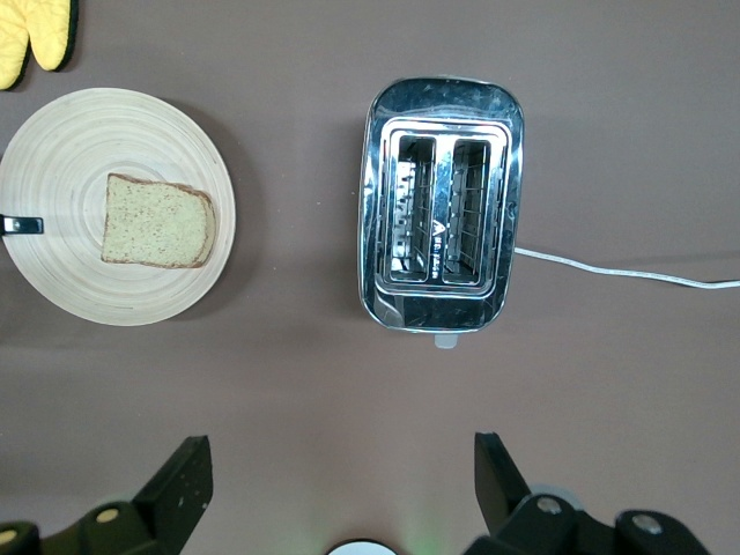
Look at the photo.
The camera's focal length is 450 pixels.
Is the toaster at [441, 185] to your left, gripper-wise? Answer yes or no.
no
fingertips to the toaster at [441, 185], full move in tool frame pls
7.9 cm to the right, 11.8 cm up, 28.1 cm forward
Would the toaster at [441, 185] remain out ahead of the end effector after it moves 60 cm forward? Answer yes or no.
no
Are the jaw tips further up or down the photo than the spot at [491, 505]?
up
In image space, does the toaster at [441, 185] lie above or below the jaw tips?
above
